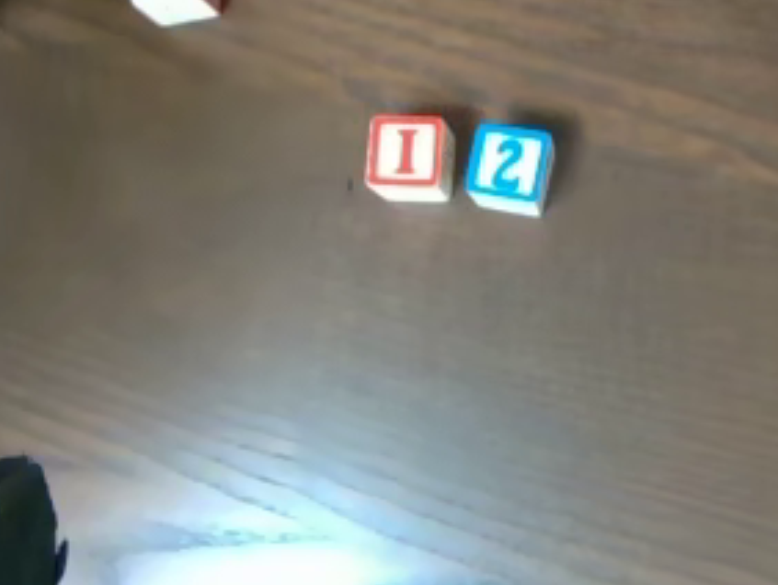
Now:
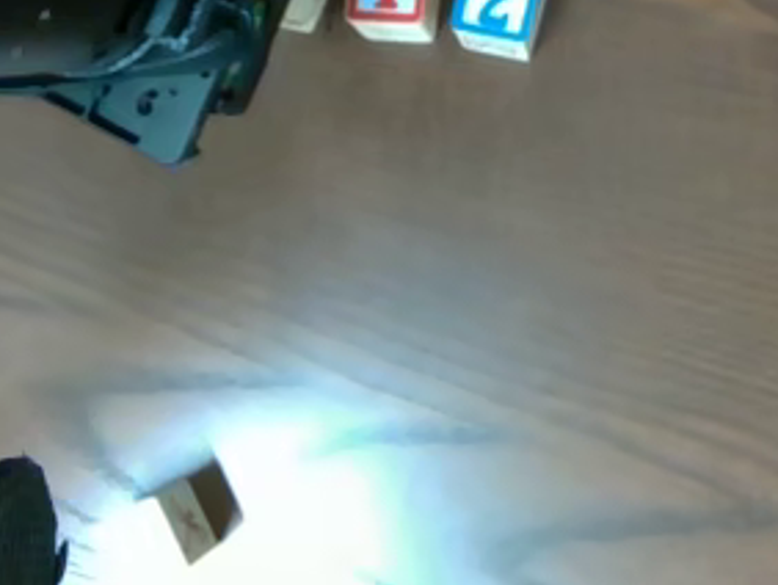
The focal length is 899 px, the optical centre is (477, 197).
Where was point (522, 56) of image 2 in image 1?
[534, 213]
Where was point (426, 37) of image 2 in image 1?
[442, 198]
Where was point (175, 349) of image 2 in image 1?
[204, 506]
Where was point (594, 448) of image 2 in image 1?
out of view
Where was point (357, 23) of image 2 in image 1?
[377, 187]
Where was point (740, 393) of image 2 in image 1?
[762, 538]
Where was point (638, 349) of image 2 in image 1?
[658, 495]
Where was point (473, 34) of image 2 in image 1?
[486, 196]
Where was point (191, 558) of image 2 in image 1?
out of view
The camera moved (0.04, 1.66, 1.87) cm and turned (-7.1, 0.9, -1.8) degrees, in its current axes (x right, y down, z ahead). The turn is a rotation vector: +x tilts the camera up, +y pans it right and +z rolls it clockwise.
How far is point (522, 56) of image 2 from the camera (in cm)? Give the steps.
In image 1: (534, 213)
Lens distortion: small
Without the rotation = (534, 213) rotated by (7.1, -0.9, 1.8) degrees = (521, 103)
Shift in y = 103 - 56 = 47 px
Pixels from centre = 103 - 197 = -94 px
Depth = (focal length · move down - pixels from centre · move ahead) / shift = (899 · 1.66 - (-94) · 1.87) / 47 = (1492.34 - (-175.78)) / 47 = 1668.12 / 47 = 35.5 cm
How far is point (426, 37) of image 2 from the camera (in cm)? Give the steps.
In image 1: (442, 198)
Lens distortion: small
Without the rotation = (442, 198) rotated by (7.1, -0.9, 1.8) degrees = (429, 85)
Shift in y = 85 - 37 = 48 px
Pixels from centre = 85 - 197 = -112 px
Depth = (focal length · move down - pixels from centre · move ahead) / shift = (899 · 1.66 - (-112) · 1.87) / 48 = (1492.34 - (-209.44)) / 48 = 1701.78 / 48 = 35.5 cm
